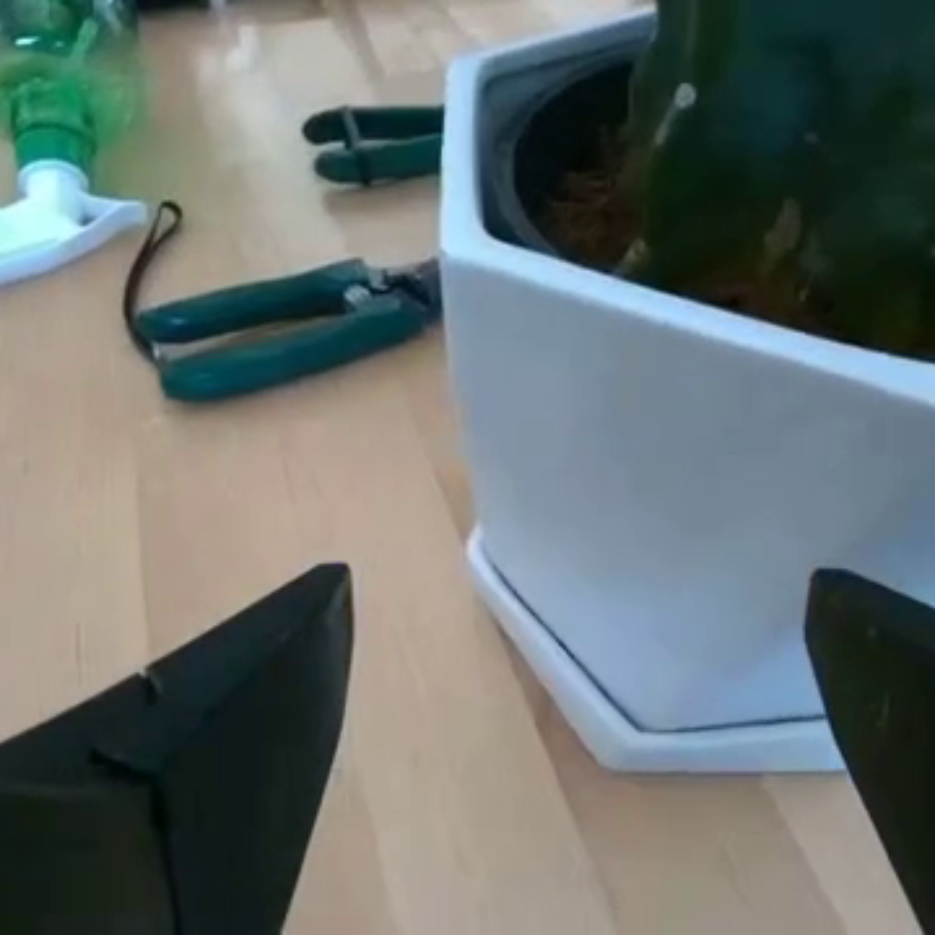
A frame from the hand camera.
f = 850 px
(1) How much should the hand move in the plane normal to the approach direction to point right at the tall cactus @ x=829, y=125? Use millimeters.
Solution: Right by 36 millimeters and up by 58 millimeters.
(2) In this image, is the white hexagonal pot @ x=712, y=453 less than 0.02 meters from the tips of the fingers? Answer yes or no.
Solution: No.
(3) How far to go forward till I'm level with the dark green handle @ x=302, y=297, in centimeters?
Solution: 22.8 centimeters.
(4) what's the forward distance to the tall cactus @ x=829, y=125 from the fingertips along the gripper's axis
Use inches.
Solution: 1.5 inches.
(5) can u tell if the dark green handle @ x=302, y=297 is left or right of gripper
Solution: Left.
